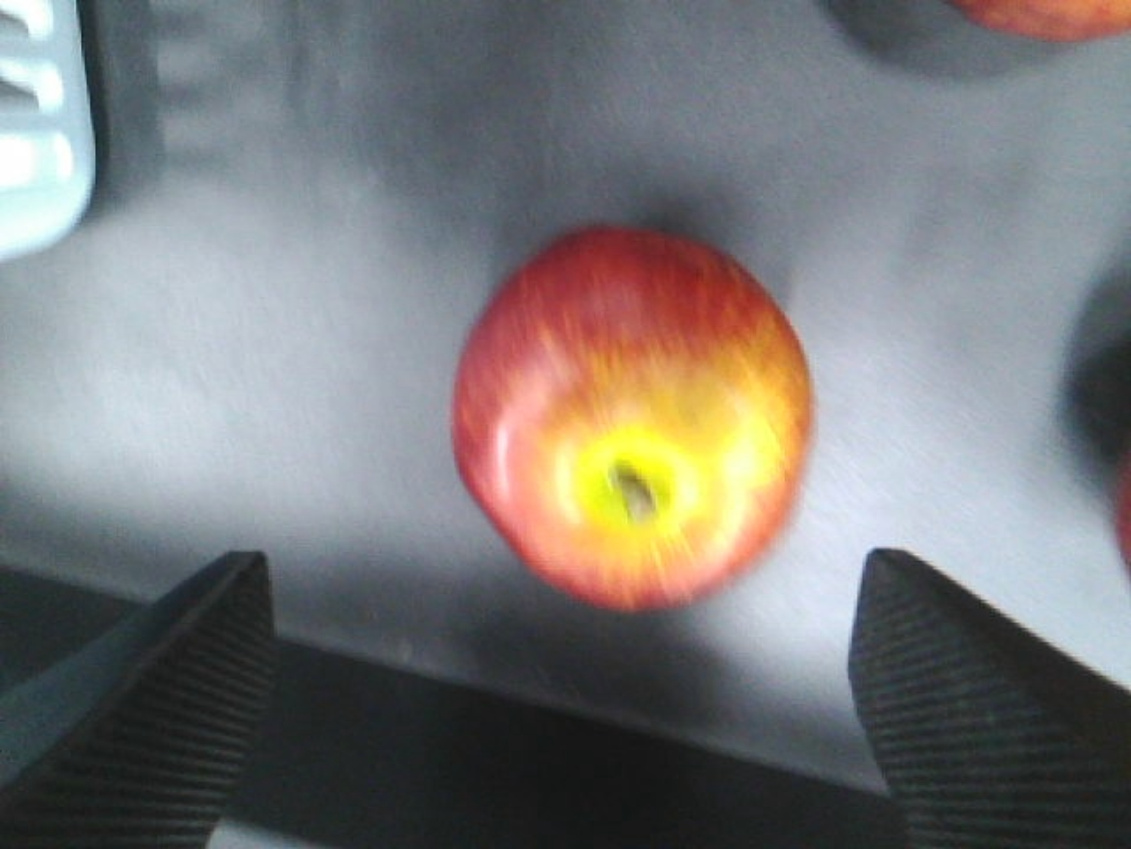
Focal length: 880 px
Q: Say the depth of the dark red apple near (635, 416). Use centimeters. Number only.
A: 14.6
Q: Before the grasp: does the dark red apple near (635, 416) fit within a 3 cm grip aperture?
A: No
